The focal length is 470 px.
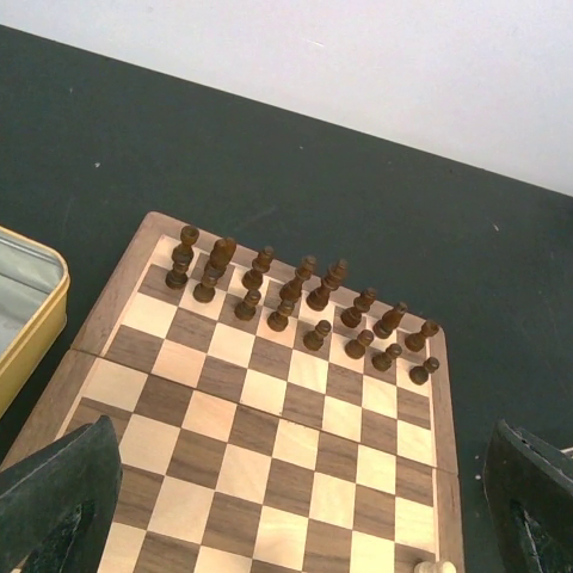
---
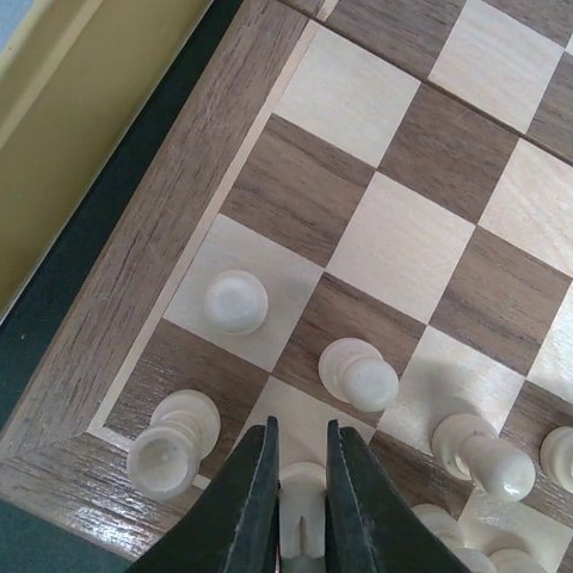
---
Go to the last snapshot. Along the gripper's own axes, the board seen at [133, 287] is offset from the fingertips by 4 cm to the left, 2 cm up and 3 cm forward.
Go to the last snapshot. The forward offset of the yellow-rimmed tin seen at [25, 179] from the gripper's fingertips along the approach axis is 4 cm.
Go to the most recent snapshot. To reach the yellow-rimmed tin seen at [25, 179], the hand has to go left.
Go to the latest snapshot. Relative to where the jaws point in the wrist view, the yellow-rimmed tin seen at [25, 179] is 5 cm up.
